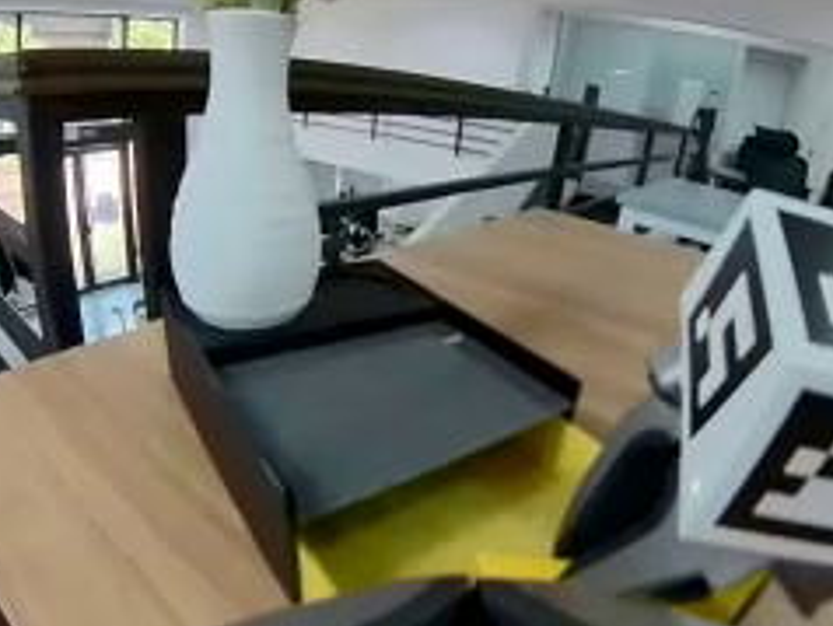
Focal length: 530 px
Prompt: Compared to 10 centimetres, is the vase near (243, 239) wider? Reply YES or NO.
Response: NO

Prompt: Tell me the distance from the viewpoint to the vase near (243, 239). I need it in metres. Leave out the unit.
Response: 0.315

